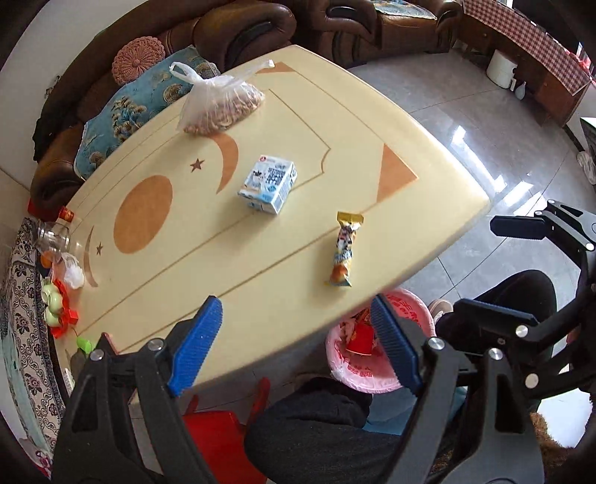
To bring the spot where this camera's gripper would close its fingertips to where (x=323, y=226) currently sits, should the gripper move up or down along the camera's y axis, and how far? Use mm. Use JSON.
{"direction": "up", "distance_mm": 55}

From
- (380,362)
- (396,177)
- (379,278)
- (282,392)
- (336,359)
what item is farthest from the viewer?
(282,392)

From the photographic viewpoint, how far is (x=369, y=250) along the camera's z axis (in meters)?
0.334

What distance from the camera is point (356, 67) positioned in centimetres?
119.4

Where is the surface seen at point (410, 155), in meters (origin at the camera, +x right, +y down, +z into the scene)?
(0.212, -0.159, 0.377)

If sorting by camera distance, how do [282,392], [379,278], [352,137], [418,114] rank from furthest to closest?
[418,114] → [282,392] → [352,137] → [379,278]

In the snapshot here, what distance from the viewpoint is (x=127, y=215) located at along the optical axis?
0.450 meters

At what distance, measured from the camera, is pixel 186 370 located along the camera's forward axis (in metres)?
0.072

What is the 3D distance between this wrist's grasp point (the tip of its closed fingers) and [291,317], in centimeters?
20.6

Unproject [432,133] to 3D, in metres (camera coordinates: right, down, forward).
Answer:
(0.680, -0.536, 0.925)

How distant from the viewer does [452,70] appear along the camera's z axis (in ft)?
3.616

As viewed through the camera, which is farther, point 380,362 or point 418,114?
point 418,114

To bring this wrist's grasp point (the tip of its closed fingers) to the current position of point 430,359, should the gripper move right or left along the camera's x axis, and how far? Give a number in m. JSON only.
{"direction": "right", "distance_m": 0.050}

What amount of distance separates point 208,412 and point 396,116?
2.899 feet

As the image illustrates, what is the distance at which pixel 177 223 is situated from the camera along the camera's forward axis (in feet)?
1.343

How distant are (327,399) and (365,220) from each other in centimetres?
35.6

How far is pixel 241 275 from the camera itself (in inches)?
13.89

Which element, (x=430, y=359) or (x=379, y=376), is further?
(x=379, y=376)

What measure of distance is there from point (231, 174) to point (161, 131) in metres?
0.359

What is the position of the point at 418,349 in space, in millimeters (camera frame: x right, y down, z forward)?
(46, 42, 71)

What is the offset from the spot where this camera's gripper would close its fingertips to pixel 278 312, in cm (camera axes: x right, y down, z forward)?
(-2.9, 7.2, 19.5)

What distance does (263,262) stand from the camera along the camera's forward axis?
0.355 metres

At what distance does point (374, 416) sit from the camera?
511mm

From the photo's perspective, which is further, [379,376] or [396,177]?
[379,376]

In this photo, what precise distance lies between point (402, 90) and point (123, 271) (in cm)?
154.4

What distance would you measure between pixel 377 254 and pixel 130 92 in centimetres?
140.3

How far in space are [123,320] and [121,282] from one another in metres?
0.086
